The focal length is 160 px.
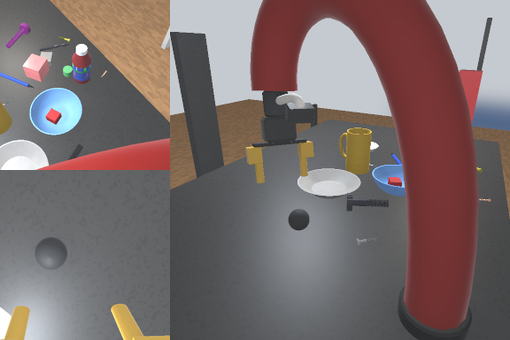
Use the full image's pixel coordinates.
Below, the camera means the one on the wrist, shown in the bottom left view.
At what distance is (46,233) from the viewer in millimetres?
208

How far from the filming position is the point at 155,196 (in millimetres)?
225

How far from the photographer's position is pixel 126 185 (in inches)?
8.46

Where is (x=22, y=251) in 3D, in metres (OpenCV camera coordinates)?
(-0.085, -0.004, 0.206)

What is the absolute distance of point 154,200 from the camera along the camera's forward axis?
0.23m

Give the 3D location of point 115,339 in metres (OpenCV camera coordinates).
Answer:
(0.044, 0.133, 0.261)

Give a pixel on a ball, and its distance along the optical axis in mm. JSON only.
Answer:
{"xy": [51, 253], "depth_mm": 175}

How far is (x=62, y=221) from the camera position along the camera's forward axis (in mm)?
208

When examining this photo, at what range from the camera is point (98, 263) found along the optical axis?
0.23 m

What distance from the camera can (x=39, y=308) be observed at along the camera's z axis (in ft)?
0.74

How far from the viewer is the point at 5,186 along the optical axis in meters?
0.19
